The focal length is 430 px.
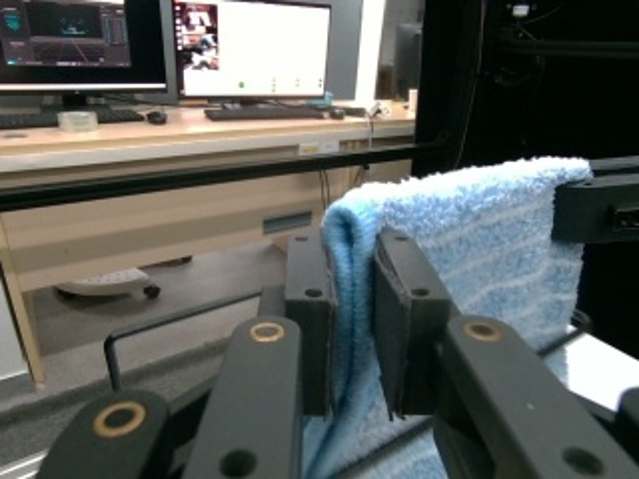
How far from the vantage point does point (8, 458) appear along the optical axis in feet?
3.46

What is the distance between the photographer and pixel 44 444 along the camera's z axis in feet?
3.60

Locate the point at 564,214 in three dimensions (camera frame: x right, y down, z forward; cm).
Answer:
(8.9, -0.9, 16.2)

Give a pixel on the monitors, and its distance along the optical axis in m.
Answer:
(142,44), 1.447 m

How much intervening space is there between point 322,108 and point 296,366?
5.815 ft

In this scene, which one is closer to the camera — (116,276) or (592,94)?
(592,94)

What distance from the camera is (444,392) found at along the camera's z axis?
7.2cm

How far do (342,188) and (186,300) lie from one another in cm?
77.6

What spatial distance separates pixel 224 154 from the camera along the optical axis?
134.4 centimetres

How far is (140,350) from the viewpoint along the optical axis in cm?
145.1

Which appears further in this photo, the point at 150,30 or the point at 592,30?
the point at 150,30

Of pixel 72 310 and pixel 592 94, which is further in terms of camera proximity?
pixel 72 310

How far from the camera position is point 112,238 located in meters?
1.27

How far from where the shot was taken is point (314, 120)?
1579mm

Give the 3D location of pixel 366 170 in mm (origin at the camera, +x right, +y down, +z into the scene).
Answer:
(179, -265, 1675)

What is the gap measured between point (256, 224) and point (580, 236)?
141.9 cm

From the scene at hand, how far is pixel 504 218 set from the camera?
13.9 centimetres

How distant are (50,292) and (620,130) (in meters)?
2.06
